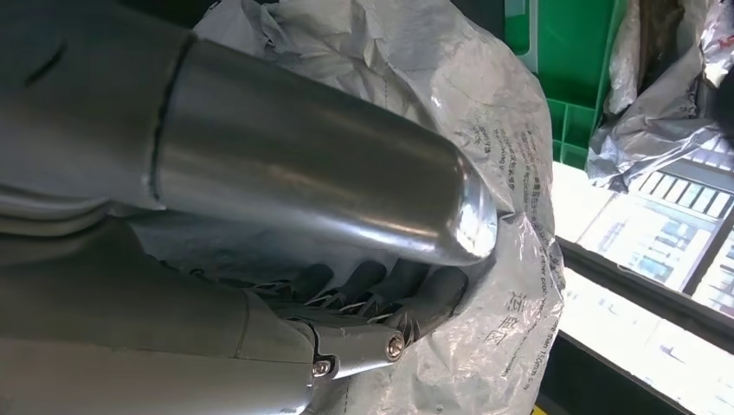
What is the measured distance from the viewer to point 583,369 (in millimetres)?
183

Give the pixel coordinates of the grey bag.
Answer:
[494,130]

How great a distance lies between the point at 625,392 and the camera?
176 millimetres
